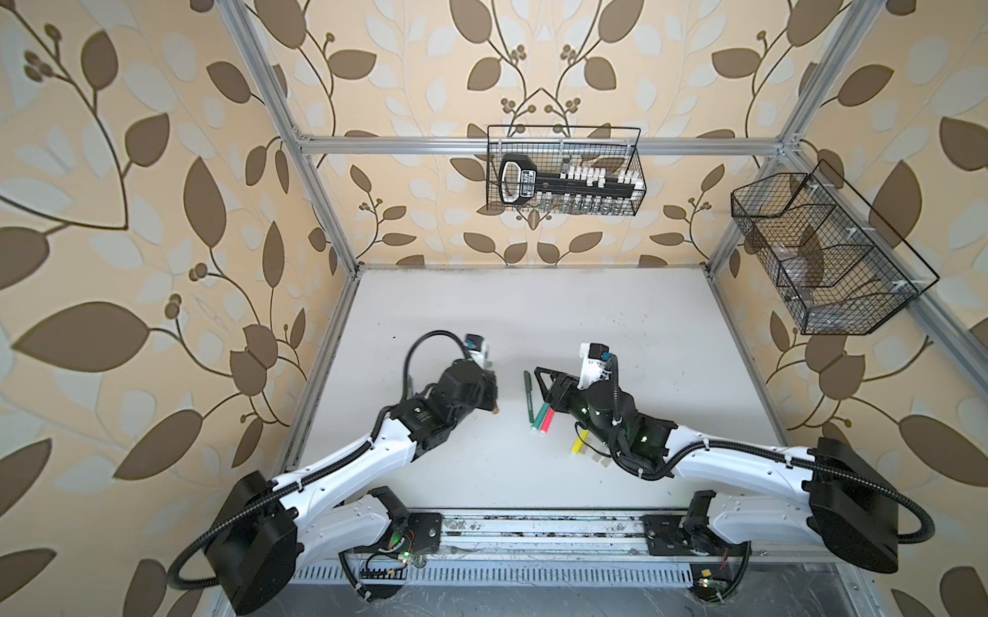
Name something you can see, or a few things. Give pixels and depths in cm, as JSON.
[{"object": "black socket rail tool", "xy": [577, 189], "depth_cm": 84.4}]
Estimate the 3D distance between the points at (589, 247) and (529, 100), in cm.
49.4
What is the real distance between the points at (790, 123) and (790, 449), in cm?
79.5
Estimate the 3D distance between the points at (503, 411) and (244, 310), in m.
0.604
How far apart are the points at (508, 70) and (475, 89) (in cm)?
8.3
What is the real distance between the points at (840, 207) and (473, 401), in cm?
80.5
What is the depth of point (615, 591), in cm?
69.8
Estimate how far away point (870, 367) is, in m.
0.730
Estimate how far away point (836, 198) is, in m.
0.773
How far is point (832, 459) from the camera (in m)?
0.441
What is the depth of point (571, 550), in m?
0.742
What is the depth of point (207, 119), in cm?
68.7
